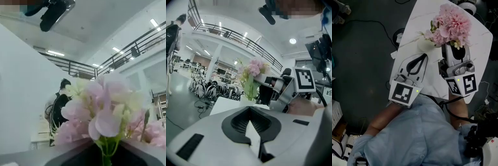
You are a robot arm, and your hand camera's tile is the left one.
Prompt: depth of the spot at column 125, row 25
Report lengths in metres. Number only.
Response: 3.72

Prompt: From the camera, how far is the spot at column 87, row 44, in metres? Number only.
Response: 6.15

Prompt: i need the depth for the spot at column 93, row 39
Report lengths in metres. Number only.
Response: 5.60

